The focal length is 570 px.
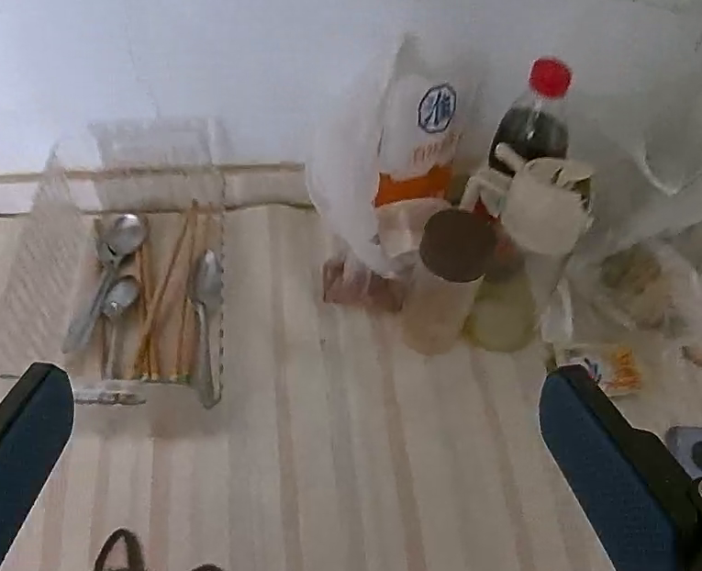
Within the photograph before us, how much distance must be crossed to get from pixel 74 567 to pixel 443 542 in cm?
25.6

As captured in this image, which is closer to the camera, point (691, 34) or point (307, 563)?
point (307, 563)

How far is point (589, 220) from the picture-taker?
1.214 ft

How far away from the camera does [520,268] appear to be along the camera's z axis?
40.6 centimetres

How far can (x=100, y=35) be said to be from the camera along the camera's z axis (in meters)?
0.39

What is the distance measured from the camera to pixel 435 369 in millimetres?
459

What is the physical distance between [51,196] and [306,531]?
0.33 meters

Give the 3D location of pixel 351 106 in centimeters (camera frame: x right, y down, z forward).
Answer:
(0.2, -14.0, 43.1)

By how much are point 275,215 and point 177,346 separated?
0.17 metres

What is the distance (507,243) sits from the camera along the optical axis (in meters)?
0.40

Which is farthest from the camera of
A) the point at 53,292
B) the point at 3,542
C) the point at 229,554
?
the point at 53,292

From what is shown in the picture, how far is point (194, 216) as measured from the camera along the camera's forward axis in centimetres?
52.4

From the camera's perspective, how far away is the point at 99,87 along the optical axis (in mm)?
429

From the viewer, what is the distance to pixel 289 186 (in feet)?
1.76

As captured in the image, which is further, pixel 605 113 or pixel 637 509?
pixel 605 113

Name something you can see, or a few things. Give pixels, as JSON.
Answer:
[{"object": "clear plastic tray", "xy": [35, 254]}]

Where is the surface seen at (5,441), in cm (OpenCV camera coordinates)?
(-5.8, 2.8, 8.1)

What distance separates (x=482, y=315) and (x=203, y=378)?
22.7cm
